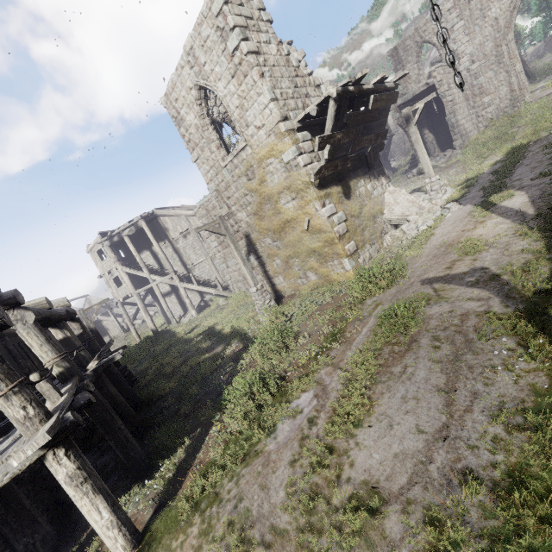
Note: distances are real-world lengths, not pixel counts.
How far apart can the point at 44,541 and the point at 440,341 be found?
30.6ft

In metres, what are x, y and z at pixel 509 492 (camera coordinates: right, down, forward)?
(2.47, 2.29, 2.92)

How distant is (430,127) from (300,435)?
3099cm

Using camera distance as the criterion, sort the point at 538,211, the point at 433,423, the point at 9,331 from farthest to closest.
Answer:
the point at 9,331
the point at 538,211
the point at 433,423

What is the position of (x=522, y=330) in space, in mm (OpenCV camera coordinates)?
(4126, 918, 4625)

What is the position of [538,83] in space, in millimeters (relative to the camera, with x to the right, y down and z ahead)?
(26569, -19502, 27922)

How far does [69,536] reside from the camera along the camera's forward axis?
20.4 feet

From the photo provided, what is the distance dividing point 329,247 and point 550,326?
7.19m

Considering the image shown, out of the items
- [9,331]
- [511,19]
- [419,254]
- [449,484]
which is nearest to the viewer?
[449,484]

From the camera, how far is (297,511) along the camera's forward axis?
3.86m

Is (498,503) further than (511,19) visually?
No

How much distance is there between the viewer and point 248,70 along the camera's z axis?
9734mm

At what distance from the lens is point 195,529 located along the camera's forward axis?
437 cm

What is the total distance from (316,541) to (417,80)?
3399 cm

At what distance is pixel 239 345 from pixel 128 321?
747 inches

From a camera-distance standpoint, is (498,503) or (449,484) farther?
(449,484)

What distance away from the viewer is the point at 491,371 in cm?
422

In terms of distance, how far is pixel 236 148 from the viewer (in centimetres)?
1180

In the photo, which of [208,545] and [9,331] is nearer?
[208,545]

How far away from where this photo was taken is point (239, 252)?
1254cm

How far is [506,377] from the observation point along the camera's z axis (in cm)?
402

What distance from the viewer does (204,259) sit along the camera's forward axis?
25.5 metres

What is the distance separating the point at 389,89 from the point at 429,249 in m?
7.08
